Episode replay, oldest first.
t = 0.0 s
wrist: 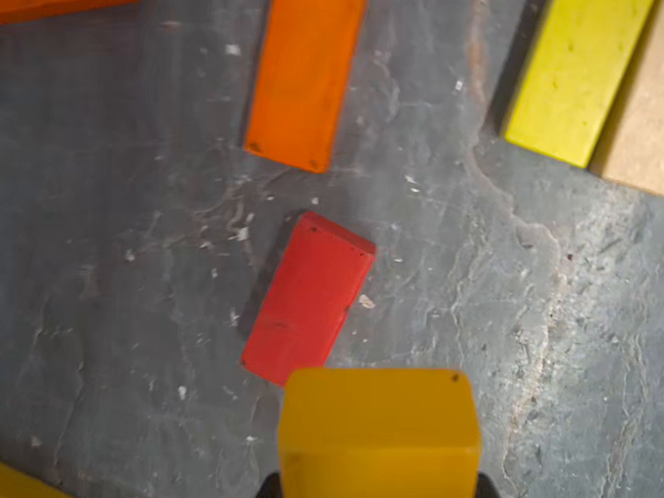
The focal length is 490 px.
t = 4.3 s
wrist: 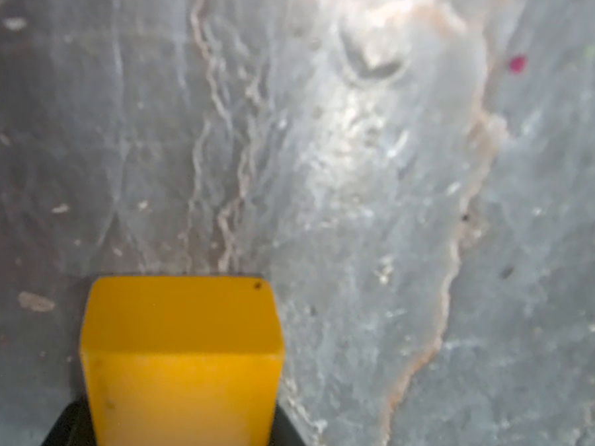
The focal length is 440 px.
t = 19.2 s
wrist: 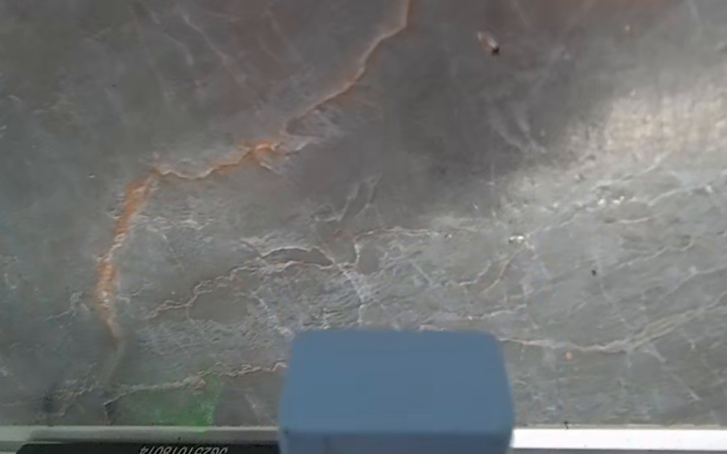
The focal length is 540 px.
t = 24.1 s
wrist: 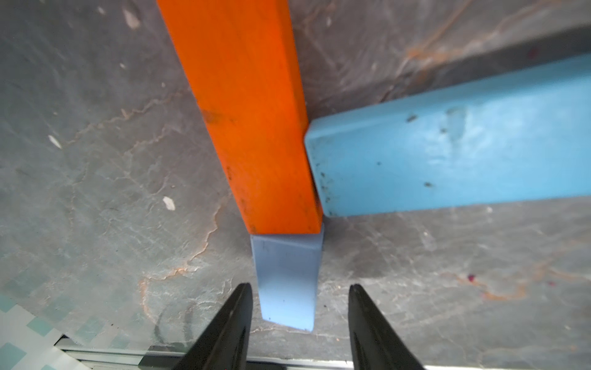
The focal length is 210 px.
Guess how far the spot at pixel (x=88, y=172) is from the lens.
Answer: 10.1 cm.
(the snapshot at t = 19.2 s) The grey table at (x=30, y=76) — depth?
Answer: 16.5 cm.
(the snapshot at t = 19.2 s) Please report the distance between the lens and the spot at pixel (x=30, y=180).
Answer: 18.6 cm.
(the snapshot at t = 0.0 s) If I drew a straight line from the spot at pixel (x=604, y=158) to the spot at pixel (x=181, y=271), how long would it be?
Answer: 16.0 cm.
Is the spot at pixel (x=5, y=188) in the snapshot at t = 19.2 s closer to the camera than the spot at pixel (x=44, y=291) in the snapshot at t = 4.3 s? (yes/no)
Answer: No.
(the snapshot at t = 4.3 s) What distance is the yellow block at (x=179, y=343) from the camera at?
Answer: 6.5 cm.
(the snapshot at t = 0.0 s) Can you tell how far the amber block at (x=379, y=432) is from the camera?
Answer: 7.3 cm.
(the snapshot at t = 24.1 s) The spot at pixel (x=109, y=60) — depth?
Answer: 7.0 cm.
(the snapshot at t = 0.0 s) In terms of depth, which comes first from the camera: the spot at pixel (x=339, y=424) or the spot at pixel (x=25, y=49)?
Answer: The spot at pixel (x=339, y=424).
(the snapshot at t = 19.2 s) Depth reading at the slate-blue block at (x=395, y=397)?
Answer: 6.4 cm.
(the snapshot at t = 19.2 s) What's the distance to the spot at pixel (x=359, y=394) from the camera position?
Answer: 6.4 cm.
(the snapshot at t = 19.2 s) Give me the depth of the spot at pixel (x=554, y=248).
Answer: 14.7 cm.
